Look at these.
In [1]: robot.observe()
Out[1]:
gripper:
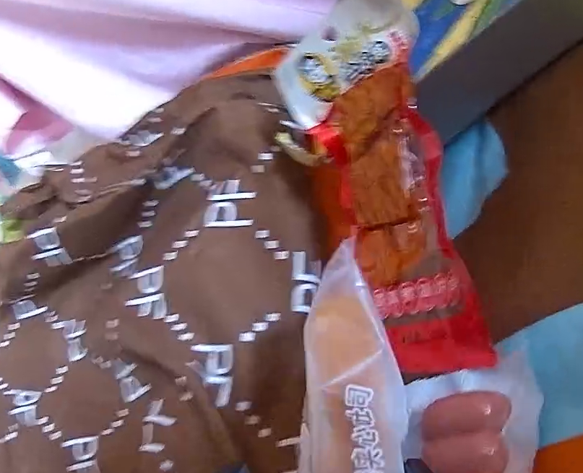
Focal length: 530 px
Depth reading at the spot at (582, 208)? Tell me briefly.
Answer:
The scene depth at the spot at (582, 208) is 172 millimeters.
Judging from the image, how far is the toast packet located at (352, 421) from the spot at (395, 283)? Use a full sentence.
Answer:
The distance from the toast packet located at (352, 421) to the spot at (395, 283) is 82 millimeters.
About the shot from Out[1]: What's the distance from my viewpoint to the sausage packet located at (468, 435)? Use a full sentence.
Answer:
The sausage packet located at (468, 435) sits 152 millimeters from the camera.
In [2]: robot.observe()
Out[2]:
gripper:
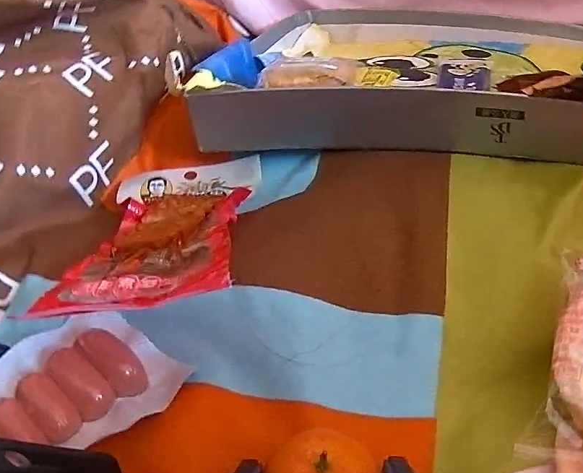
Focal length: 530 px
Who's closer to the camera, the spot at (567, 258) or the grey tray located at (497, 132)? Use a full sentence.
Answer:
Of the spot at (567, 258) and the grey tray located at (497, 132), the shallower in depth is the spot at (567, 258).
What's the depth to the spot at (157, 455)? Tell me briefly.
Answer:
The spot at (157, 455) sits 161 millimeters from the camera.
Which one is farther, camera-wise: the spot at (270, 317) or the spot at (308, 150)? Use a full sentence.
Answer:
Looking at the spot at (270, 317) and the spot at (308, 150), the one further back is the spot at (308, 150).
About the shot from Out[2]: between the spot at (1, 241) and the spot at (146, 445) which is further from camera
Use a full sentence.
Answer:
For the spot at (1, 241) versus the spot at (146, 445), the deeper object is the spot at (1, 241).
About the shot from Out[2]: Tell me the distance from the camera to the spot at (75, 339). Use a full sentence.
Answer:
The image puts the spot at (75, 339) at a depth of 188 millimeters.
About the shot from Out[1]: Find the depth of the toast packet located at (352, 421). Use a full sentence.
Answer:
The scene depth at the toast packet located at (352, 421) is 126 millimeters.
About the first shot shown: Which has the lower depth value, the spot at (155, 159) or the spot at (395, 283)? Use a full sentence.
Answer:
Comparing the spot at (155, 159) and the spot at (395, 283), the smaller distance from the camera belongs to the spot at (395, 283).
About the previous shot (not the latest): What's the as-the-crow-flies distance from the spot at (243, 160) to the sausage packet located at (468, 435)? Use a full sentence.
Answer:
The Euclidean distance from the spot at (243, 160) to the sausage packet located at (468, 435) measures 211 millimeters.
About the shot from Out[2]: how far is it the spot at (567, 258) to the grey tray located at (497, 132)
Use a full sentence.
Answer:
As the crow flies, the spot at (567, 258) to the grey tray located at (497, 132) is 79 millimeters.
